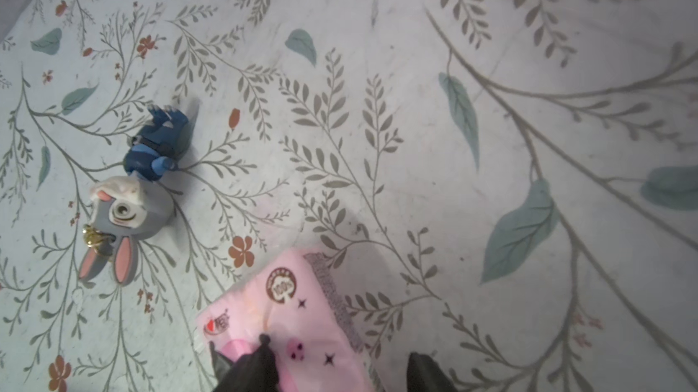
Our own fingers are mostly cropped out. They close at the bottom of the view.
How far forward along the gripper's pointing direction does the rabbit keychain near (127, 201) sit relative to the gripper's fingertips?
0.048 m
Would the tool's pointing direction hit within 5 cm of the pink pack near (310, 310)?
yes
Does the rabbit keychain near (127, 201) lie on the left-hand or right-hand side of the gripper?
left
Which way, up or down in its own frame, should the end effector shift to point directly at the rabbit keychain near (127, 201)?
up
